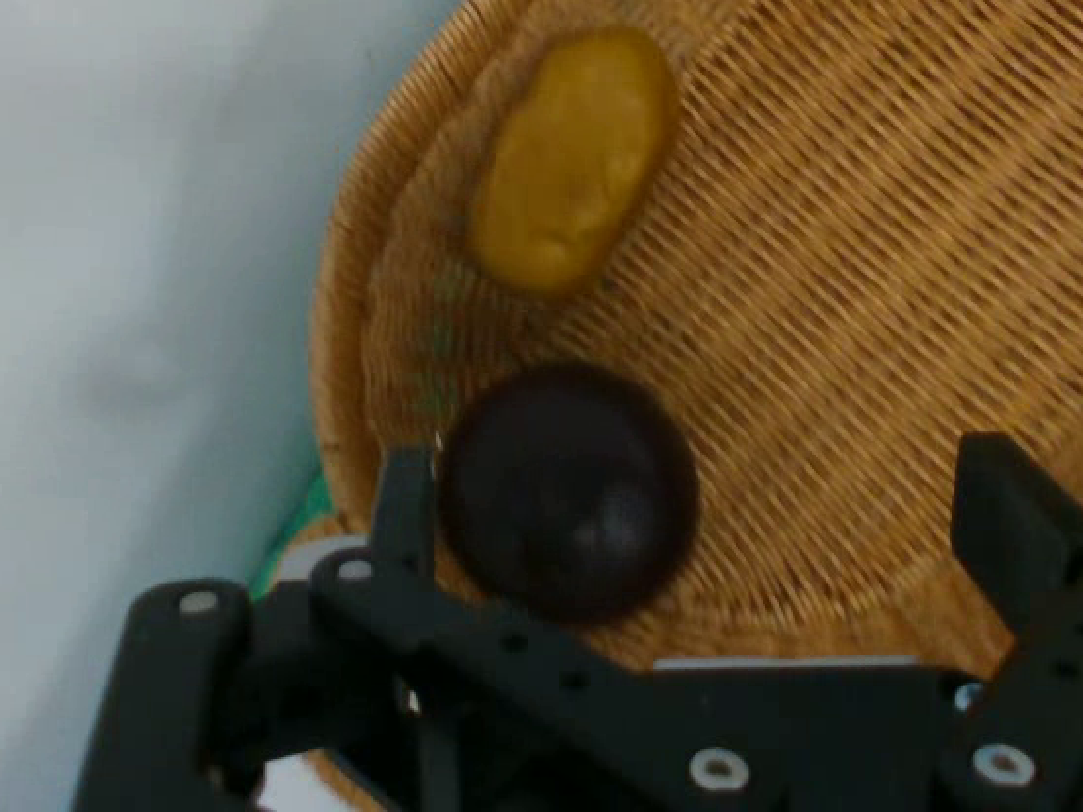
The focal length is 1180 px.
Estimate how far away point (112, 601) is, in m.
0.45
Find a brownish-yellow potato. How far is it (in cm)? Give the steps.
Location: (581, 146)
Opposite edges: (505, 282), (643, 33)
Apparent span = √((643 - 505)² + (282 - 33)²) = 285 px
True span ≈ 9.0 cm
Distance = focal length × true span / apparent span = 1180 × 9.0 / 285 = 37.3 cm
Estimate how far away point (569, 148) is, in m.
0.37
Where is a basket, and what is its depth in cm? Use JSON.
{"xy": [870, 263], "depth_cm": 38.9}
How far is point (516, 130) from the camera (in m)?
0.37
